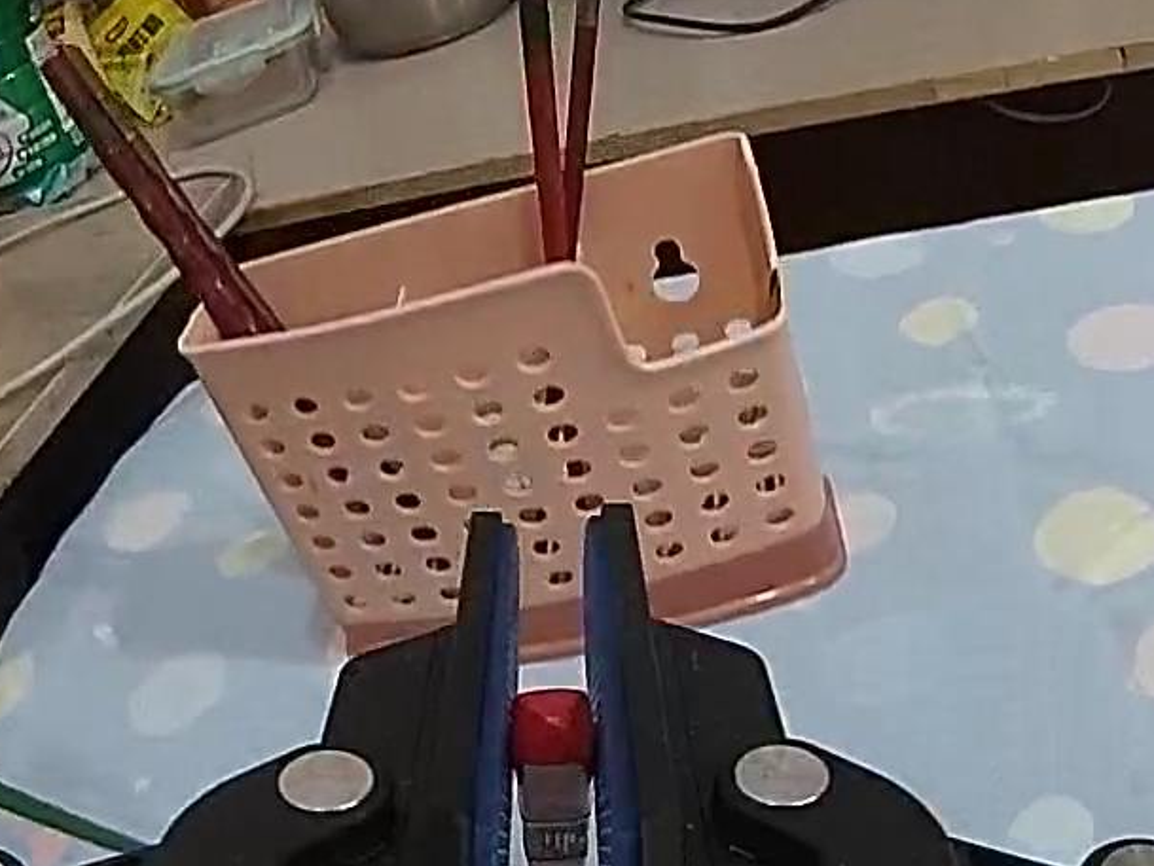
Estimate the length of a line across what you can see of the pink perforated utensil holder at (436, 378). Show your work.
True span ≈ 17.9 cm
Opposite edges: (268, 496), (794, 358)
Span in pixels = √((794 - 268)² + (496 - 358)²) = 544 px
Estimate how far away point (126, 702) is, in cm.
43.3
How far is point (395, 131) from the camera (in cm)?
82.9
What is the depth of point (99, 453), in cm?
63.8
